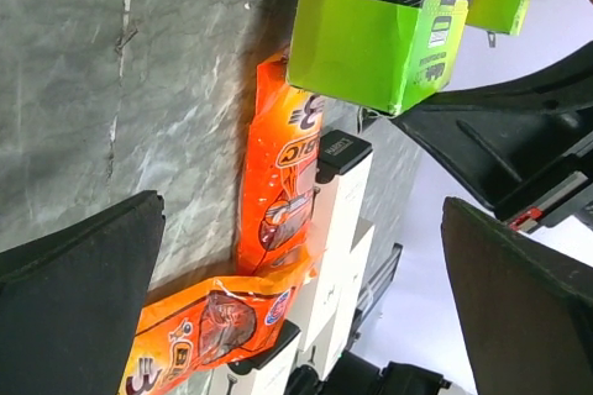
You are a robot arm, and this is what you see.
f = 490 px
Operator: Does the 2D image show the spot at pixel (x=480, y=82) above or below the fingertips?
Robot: Above
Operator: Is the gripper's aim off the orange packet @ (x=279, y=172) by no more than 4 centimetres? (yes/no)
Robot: No
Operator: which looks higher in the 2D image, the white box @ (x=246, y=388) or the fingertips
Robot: The fingertips
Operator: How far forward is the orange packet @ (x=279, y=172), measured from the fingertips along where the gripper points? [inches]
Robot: 2.9 inches
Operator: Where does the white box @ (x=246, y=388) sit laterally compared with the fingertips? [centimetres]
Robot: Left: 4.2 centimetres
